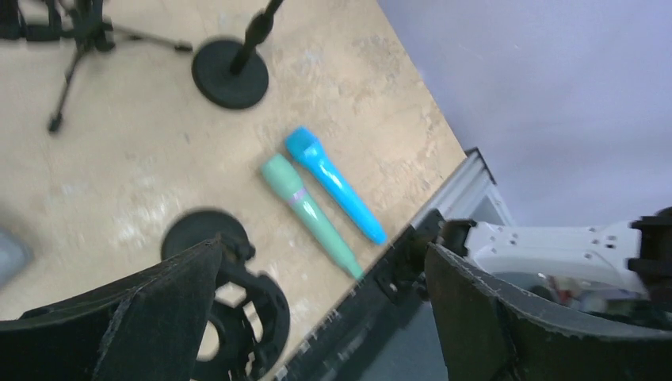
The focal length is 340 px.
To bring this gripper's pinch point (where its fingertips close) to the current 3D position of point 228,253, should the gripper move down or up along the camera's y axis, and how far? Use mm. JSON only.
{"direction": "down", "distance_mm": 24}

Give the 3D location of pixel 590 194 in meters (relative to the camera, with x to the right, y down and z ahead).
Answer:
(0.493, 0.003, 0.666)

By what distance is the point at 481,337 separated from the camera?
9.2 centimetres

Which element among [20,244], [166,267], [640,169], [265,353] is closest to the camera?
[166,267]

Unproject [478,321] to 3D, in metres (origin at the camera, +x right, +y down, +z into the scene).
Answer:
(0.038, 0.035, 0.094)

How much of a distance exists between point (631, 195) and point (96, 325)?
79.8cm

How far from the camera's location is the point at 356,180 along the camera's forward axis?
597 millimetres

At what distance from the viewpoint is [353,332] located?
1.792 feet

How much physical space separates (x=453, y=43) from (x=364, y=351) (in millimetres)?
598

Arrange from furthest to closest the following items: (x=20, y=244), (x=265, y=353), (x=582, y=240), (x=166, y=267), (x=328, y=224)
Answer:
(x=328, y=224) → (x=582, y=240) → (x=20, y=244) → (x=265, y=353) → (x=166, y=267)

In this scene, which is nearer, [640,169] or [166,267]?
[166,267]

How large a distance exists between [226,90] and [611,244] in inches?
20.86

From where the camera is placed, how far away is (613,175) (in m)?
0.62

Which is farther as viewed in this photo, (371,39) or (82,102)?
(371,39)

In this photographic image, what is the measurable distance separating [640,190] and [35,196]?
35.47 inches

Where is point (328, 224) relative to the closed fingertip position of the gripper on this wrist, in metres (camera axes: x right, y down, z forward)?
(-0.012, 0.022, 0.370)

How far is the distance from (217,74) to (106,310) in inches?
18.32

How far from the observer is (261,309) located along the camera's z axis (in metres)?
0.27

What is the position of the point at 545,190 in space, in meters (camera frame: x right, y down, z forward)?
(0.438, -0.007, 0.725)

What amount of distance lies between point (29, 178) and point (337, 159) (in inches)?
15.78

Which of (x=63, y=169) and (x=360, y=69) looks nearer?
(x=63, y=169)

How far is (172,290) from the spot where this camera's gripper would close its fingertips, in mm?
63

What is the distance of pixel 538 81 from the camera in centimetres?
61.2

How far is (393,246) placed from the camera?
2.022 ft

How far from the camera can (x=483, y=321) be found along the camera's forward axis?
3.55 inches

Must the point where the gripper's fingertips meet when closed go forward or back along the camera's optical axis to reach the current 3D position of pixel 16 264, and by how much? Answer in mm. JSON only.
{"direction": "forward", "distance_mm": 173}

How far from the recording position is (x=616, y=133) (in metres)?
0.58
